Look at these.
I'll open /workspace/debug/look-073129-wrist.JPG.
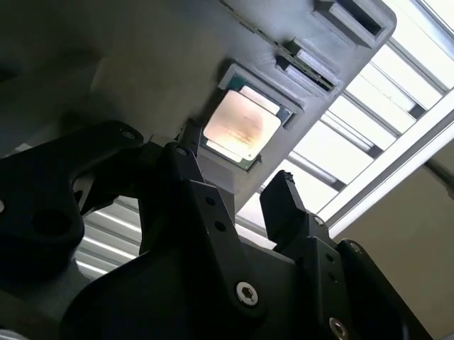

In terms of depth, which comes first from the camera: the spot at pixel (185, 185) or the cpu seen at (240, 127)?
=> The spot at pixel (185, 185), by the look of it.
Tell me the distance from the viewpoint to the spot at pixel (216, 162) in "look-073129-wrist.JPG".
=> That's 0.217 m.
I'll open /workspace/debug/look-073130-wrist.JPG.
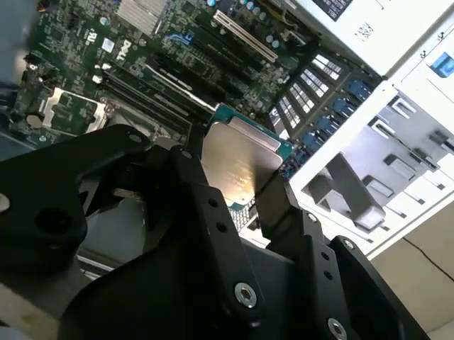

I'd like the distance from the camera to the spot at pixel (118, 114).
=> 0.378 m or so.
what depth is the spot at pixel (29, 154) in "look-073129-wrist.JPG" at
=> About 0.075 m.
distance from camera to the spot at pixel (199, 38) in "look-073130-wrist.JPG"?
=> It's about 0.331 m away.
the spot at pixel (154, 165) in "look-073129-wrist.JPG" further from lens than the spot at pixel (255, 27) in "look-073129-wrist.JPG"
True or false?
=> false
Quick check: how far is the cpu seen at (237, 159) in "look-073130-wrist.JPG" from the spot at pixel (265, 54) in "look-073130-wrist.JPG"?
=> I'd say 0.231 m.
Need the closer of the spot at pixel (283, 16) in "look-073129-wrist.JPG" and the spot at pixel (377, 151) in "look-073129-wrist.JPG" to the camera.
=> The spot at pixel (283, 16) in "look-073129-wrist.JPG" is the nearer one.
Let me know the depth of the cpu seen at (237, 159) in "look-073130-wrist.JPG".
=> Roughly 0.142 m from the viewpoint.
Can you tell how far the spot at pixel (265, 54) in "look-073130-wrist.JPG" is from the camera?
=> Approximately 0.328 m.
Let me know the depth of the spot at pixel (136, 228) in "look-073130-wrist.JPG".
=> About 0.416 m from the camera.
